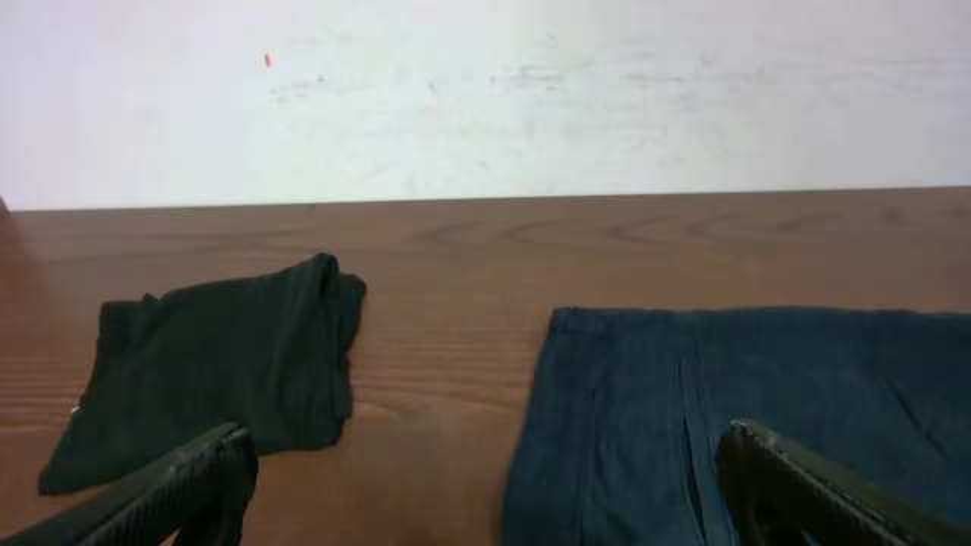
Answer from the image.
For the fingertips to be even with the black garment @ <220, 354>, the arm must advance 20.9cm.
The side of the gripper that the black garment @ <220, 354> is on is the left.
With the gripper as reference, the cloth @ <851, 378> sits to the right.
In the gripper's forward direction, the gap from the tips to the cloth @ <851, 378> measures 19.8cm.
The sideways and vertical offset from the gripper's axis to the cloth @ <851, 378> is 24.8cm right and 13.9cm down.
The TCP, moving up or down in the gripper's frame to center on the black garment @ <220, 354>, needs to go 12.7cm down.
